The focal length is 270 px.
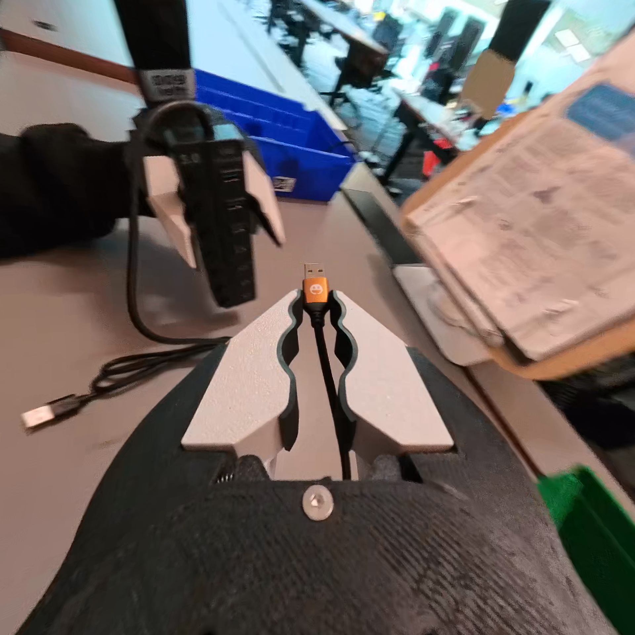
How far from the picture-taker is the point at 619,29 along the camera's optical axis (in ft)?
13.776

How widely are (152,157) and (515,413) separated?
58.3 cm

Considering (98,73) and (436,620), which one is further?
(98,73)

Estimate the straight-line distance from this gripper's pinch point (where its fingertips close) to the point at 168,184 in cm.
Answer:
15.1

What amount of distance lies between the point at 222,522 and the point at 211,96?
2.220 ft

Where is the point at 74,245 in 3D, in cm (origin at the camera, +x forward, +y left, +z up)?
(30.8, 28.1, 8.3)

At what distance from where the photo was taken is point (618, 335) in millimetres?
296

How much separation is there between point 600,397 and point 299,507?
2.199 meters

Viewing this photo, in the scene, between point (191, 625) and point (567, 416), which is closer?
point (191, 625)

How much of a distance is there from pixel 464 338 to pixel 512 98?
657.7 cm

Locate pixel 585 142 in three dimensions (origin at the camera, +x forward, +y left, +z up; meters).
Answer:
(0.336, -0.338, 0.221)

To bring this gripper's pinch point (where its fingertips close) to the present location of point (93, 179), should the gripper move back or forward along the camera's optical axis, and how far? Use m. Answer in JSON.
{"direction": "forward", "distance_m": 0.103}

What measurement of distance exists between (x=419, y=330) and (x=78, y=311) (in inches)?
18.27

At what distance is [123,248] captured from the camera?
0.330m

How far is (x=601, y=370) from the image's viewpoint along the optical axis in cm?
213.7

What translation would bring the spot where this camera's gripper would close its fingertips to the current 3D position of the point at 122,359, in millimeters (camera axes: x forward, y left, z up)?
(101, 185, -55)

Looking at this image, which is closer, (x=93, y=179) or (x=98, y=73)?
(x=93, y=179)

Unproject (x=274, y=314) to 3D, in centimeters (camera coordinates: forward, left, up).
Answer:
(11.2, 1.8, 0.1)

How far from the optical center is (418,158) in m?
2.557

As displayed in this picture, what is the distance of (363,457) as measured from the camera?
75 millimetres

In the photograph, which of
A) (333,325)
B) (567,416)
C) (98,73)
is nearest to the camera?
(333,325)

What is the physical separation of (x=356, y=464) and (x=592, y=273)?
35.1 cm

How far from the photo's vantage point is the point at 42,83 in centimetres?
44.8

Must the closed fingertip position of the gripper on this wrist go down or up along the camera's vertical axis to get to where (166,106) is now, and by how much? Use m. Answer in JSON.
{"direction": "up", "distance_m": 0.154}

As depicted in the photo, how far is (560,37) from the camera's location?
4.567 metres

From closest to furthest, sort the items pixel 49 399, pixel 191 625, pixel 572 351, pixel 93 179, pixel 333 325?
pixel 191 625 → pixel 333 325 → pixel 49 399 → pixel 93 179 → pixel 572 351

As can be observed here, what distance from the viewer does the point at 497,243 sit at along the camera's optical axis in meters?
0.372
